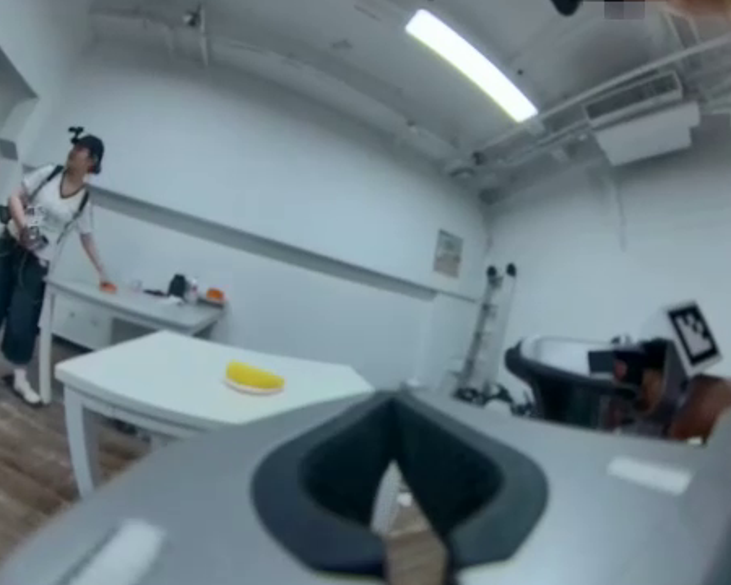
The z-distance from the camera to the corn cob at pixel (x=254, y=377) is 0.6 m.
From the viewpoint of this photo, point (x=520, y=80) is 1.6 m away.
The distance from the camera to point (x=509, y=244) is 2.9 m.
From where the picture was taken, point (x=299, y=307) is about 2.4 m away.
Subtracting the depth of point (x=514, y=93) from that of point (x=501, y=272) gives 1.7 m.
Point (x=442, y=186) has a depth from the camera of 2.9 m.
